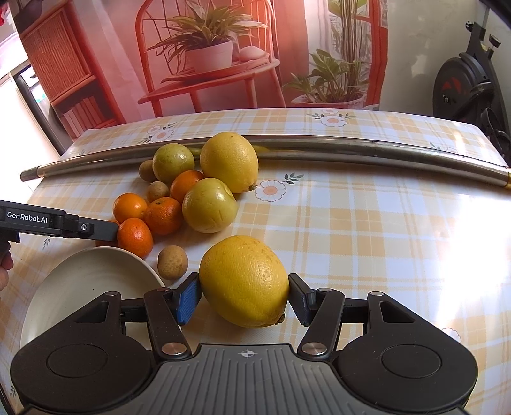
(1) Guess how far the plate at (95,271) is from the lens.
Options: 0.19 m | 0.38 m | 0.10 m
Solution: 0.19 m
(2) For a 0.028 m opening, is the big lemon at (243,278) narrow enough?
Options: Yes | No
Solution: No
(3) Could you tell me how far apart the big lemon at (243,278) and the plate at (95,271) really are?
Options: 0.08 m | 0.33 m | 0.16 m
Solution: 0.16 m
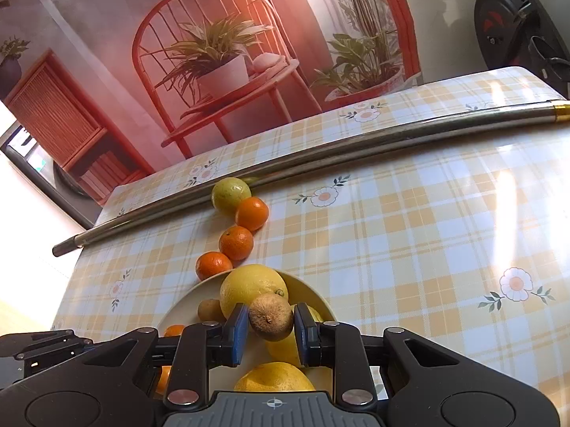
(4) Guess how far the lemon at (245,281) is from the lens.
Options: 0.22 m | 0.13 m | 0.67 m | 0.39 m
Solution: 0.22 m
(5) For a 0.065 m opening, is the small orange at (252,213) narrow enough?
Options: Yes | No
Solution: Yes
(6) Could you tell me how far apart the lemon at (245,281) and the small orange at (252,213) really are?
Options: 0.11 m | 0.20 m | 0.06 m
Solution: 0.11 m
